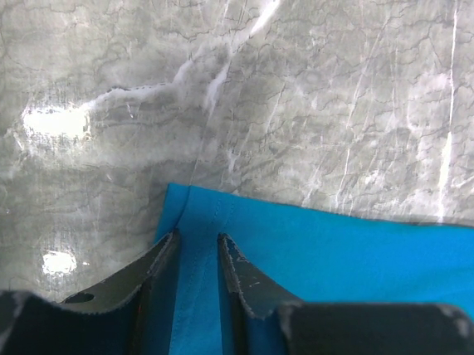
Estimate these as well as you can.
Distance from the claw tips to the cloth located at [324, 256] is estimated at 7.5 cm.
